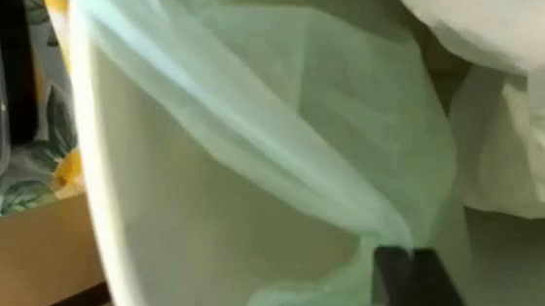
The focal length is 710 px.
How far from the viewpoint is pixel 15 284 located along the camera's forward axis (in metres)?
0.390

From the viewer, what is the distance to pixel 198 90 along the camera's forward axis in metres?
0.167

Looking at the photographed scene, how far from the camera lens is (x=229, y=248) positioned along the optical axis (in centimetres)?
18.0

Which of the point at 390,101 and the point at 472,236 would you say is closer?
the point at 390,101

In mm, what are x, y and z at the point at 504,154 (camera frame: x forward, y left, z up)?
(249, -81, -1)

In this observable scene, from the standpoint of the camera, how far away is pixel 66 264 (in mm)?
418

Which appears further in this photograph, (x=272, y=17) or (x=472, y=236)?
(x=472, y=236)

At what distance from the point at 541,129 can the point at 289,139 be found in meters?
0.084

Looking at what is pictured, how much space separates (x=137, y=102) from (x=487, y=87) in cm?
14.9

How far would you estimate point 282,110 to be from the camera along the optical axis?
175 mm

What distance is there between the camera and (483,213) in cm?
27.1

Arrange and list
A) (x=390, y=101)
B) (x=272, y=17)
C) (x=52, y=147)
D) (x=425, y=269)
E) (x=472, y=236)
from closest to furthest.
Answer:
(x=425, y=269) < (x=272, y=17) < (x=390, y=101) < (x=472, y=236) < (x=52, y=147)

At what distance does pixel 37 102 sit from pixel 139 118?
1.105 ft

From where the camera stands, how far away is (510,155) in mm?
247

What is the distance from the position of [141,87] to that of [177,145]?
0.053 feet

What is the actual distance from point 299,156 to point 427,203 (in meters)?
0.051

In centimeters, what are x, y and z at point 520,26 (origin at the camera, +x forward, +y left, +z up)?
(18.6, -6.4, 3.2)

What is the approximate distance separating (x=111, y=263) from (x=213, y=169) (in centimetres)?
3.7

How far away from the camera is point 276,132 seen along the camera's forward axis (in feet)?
0.566

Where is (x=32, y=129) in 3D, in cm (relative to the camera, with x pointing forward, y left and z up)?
(48.1, 15.9, 1.5)

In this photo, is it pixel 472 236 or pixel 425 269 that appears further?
pixel 472 236

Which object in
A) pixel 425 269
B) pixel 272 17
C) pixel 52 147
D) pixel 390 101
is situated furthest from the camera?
pixel 52 147

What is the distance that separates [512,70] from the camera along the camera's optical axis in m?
0.203
